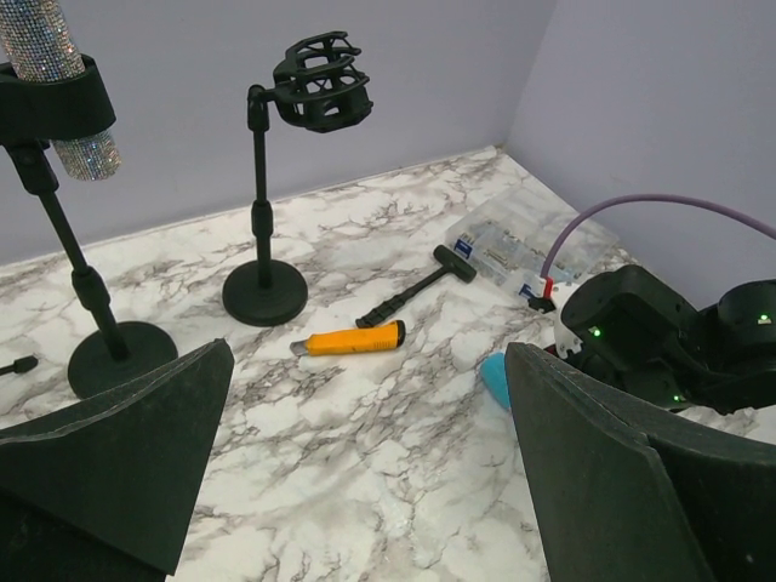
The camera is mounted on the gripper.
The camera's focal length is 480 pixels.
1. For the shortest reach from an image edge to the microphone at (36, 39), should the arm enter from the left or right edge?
left
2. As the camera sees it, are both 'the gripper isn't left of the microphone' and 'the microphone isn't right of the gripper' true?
yes
